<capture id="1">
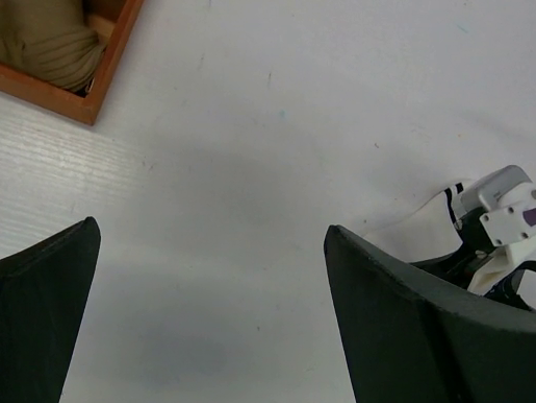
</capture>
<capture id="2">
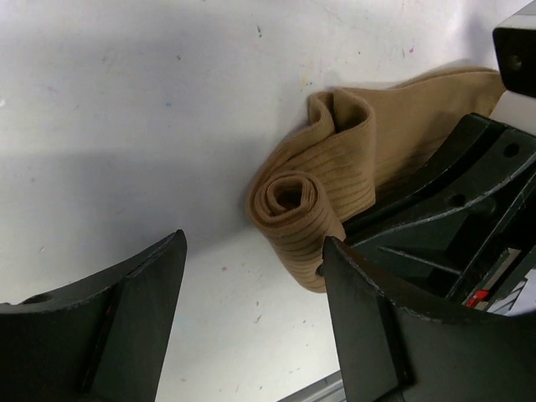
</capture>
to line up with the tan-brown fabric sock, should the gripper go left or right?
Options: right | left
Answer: right
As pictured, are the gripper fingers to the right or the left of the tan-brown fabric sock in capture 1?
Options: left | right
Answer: right
